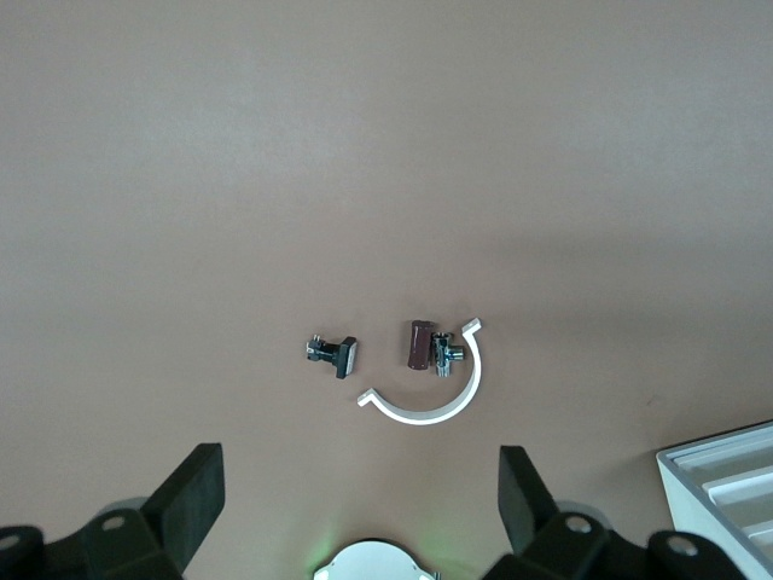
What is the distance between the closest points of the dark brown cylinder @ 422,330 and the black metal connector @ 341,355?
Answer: 7.1 centimeters
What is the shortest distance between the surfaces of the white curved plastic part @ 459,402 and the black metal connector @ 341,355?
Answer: 3.8 centimeters
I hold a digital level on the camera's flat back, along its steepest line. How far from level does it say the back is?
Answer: 13°
